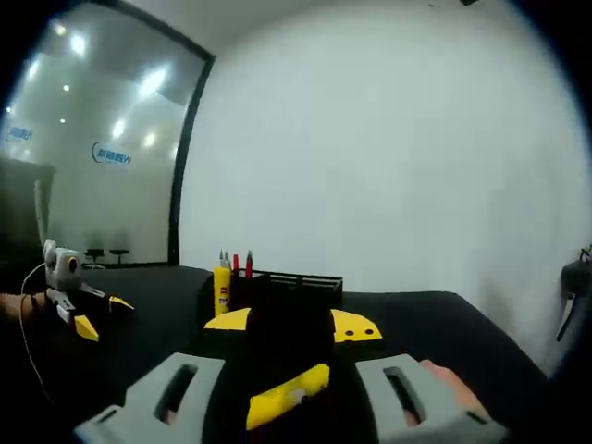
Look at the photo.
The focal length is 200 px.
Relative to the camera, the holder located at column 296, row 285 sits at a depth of 30 cm.
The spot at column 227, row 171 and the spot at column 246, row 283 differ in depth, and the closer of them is the spot at column 246, row 283.
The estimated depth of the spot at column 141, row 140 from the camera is 72 cm.
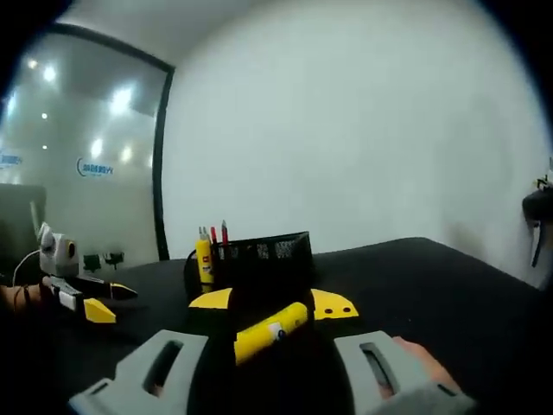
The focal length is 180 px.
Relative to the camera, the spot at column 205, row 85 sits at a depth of 85 cm.
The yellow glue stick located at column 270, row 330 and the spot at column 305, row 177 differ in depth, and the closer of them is the yellow glue stick located at column 270, row 330.
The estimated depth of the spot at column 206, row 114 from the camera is 83 cm.
